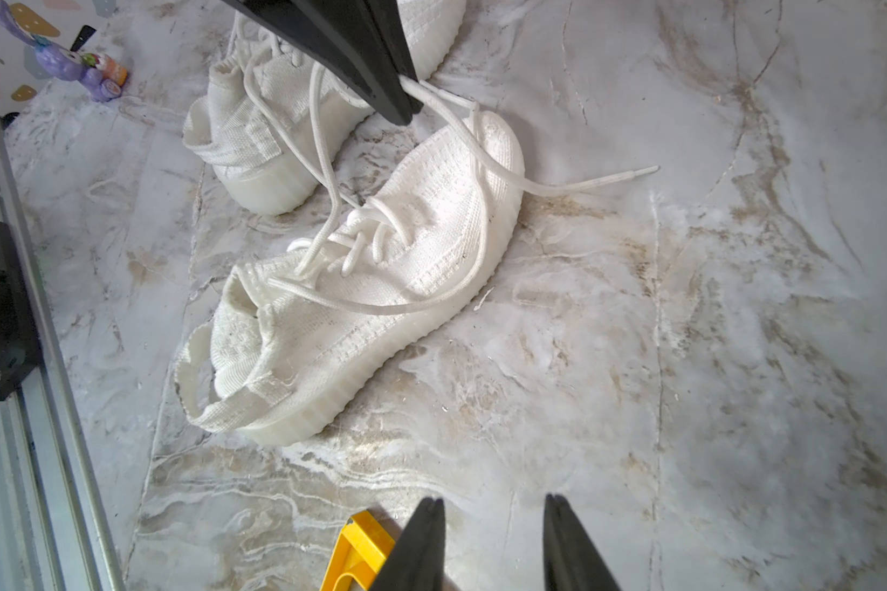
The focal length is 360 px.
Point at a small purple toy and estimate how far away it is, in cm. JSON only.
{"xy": [97, 70], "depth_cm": 38.4}
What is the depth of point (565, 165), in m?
0.24
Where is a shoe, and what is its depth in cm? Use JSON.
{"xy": [316, 313], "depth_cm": 19.3}
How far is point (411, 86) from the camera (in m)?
0.14
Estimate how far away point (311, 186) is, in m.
0.28
